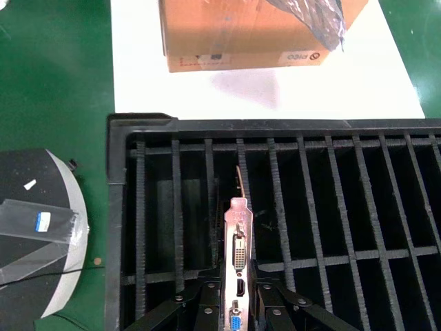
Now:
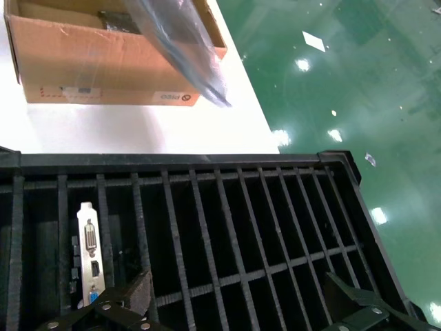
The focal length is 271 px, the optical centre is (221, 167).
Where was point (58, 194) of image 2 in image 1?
[205, 156]
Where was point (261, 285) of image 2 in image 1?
[402, 265]
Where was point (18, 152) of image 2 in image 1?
[176, 118]
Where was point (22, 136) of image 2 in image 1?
[167, 103]
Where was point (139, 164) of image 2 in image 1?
[277, 130]
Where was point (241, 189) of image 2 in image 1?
[383, 159]
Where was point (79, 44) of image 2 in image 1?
[217, 10]
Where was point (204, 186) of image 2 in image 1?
[339, 153]
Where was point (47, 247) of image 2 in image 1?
[190, 201]
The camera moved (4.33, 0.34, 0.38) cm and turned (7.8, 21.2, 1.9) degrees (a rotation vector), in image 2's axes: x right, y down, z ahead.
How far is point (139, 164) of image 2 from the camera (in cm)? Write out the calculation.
Same point in image 1: (277, 130)
Lens distortion: small
Corrected for the turn = (277, 130) rotated by (-7.8, -21.2, -1.9) degrees = (175, 168)
Parallax in x = 175 - 139 = 36 px
Pixels from centre = 175 - 221 = -46 px
Depth = (focal length · move right - pixels from centre · move ahead) / parallax = (271 · 4.33 - (-46) · 0.38) / 36 = (1173.43 - (-17.48)) / 36 = 1190.91 / 36 = 33.1 cm
